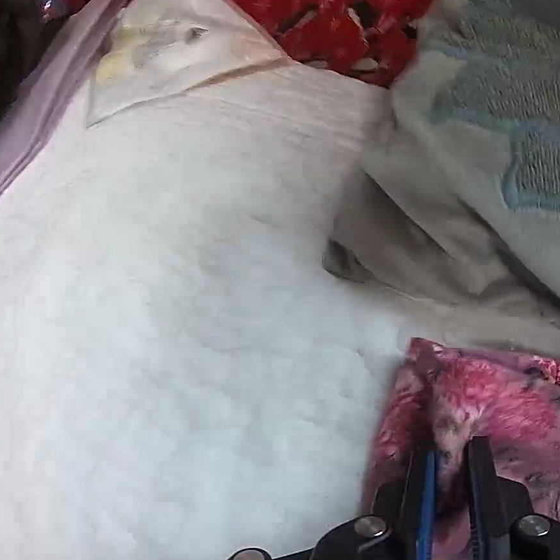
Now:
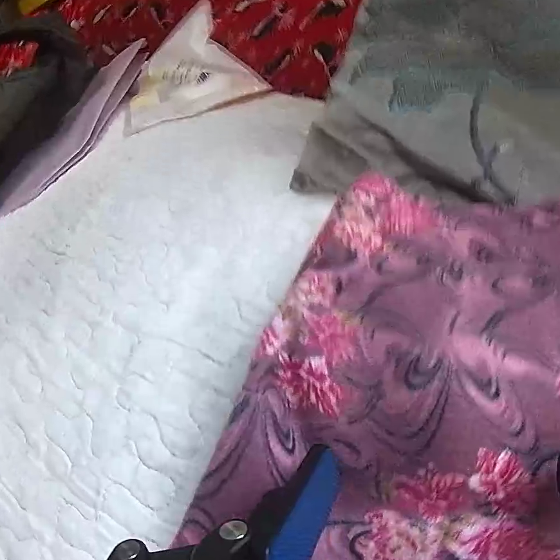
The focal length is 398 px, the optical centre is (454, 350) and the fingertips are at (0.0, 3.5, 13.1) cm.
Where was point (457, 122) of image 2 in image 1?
out of view
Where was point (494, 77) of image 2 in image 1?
out of view
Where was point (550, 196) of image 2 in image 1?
out of view
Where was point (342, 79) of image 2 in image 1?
[413, 102]
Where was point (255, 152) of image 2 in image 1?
[269, 185]
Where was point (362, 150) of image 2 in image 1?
[446, 242]
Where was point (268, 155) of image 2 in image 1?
[287, 193]
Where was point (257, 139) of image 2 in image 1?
[269, 156]
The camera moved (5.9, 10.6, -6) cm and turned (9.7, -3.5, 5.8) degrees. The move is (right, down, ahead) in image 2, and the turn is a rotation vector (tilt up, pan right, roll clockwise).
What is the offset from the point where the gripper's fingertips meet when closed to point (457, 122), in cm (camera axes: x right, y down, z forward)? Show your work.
Same point in image 1: out of view, so can't triangulate
Depth by eye: about 20.5 cm
Right of the camera: about 0.2 cm
Down from the camera: about -13.3 cm
Offset = (right, down, depth) - fingertips = (0.2, -13.3, 20.5) - (0.0, 3.5, 13.1) = (0.2, -16.8, 7.4) cm
Between the fingers? no
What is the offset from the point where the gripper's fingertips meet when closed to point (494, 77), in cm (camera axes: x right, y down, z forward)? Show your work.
Same point in image 1: out of view, so can't triangulate
Depth by eye: about 19.6 cm
Right of the camera: about 2.4 cm
Down from the camera: about -16.3 cm
Offset = (right, down, depth) - fingertips = (2.4, -16.3, 19.6) - (0.0, 3.5, 13.1) = (2.4, -19.8, 6.5) cm
Between the fingers? no
